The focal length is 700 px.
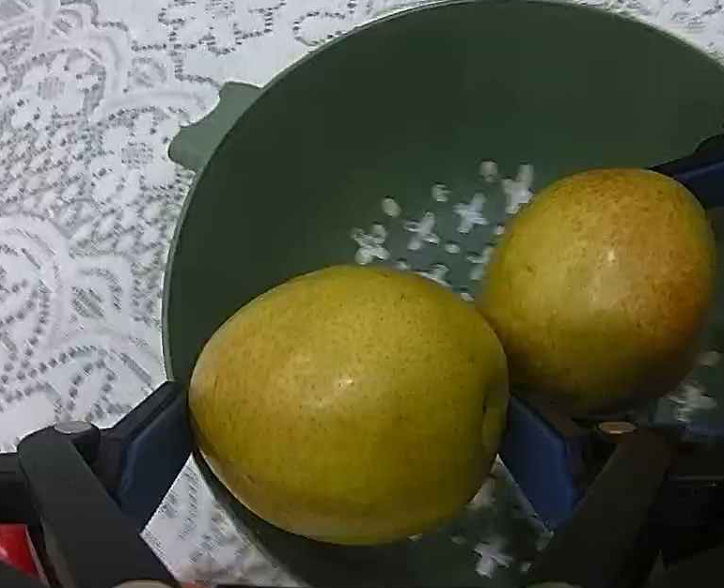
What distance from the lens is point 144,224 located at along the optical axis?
11.17 inches

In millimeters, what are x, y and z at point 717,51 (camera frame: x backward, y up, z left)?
(-301, 117, -178)

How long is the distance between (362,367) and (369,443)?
13 millimetres

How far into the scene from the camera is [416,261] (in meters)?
0.267

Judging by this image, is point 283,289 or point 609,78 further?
point 609,78

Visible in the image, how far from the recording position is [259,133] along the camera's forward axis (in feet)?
0.679

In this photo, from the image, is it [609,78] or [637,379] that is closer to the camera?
[637,379]

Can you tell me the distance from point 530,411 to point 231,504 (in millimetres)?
73

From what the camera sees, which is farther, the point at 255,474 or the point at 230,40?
the point at 230,40

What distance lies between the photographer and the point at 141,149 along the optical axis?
30.0cm

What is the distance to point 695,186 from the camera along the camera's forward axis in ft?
0.570

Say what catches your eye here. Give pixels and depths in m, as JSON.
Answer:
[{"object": "yellow-green pear", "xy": [348, 399], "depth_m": 0.117}, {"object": "green colander bowl", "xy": [402, 108], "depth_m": 0.238}]

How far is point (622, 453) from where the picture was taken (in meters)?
0.097

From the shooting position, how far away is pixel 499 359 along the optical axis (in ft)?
0.438

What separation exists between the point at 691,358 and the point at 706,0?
256 millimetres

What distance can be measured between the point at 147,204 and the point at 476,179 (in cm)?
13.8

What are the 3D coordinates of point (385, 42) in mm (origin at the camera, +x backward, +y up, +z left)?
(-216, 81, -8)

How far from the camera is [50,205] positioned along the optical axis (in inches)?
11.51
